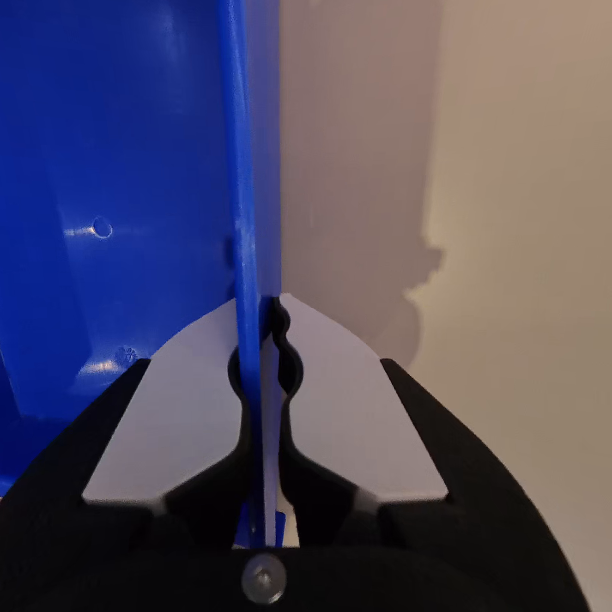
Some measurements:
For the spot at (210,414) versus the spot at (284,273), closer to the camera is the spot at (210,414).
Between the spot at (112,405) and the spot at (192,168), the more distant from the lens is the spot at (192,168).
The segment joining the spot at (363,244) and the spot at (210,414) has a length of 4.6 inches.
